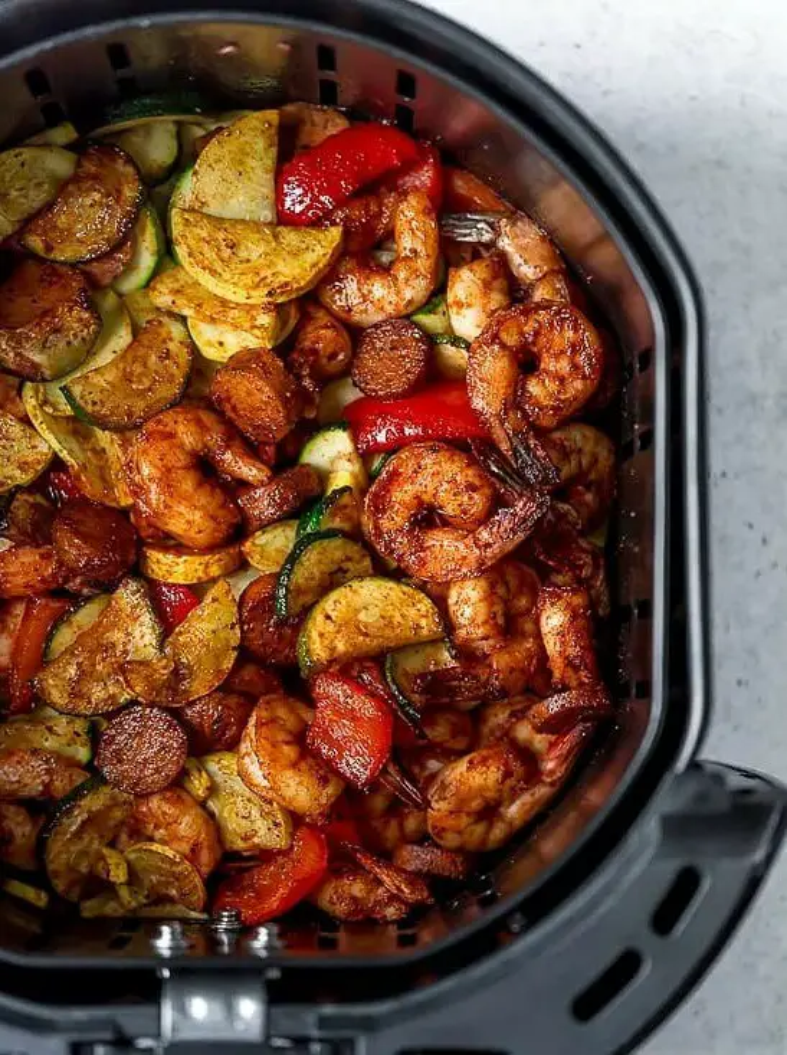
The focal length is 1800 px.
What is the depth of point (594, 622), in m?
0.565
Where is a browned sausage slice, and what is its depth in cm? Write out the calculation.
Location: (141, 750)
Edges: (104, 775), (180, 726)
Span in the image = sqrt((180 - 104)^2 + (775 - 726)^2) = 90 px
Real span: about 2.9 cm
Distance from the camera = focal length * real span / span in the image = 1800 * 2.9 / 90 = 58.0 cm
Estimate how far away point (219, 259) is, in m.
0.573
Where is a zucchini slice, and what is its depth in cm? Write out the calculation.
Location: (253, 256)
Edges: (174, 246), (331, 265)
Span in the image = sqrt((331 - 174)^2 + (265 - 246)^2) = 158 px
Real span: about 5.0 cm
Distance from the camera = focal length * real span / span in the image = 1800 * 5.0 / 158 = 57.0 cm
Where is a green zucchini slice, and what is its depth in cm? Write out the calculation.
Location: (366, 622)
Edges: (298, 642), (433, 605)
Span in the image = sqrt((433 - 298)^2 + (642 - 605)^2) = 140 px
Real span: about 4.4 cm
Distance from the camera = focal length * real span / span in the image = 1800 * 4.4 / 140 = 56.6 cm
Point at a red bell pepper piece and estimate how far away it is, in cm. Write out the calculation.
Location: (340, 170)
Edges: (276, 205), (405, 134)
Span in the image = sqrt((405 - 276)^2 + (205 - 134)^2) = 147 px
Real span: about 4.7 cm
Distance from the camera = focal length * real span / span in the image = 1800 * 4.7 / 147 = 57.6 cm
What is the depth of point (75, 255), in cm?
57.6
